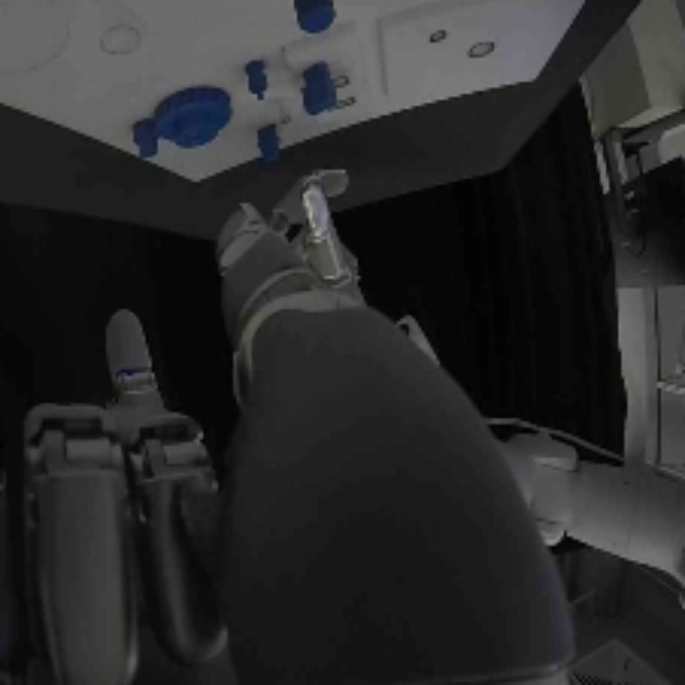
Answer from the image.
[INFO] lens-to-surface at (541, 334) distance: 4.8 feet
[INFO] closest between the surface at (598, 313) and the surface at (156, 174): The surface at (156, 174)
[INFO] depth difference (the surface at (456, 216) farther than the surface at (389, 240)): 0.7 feet
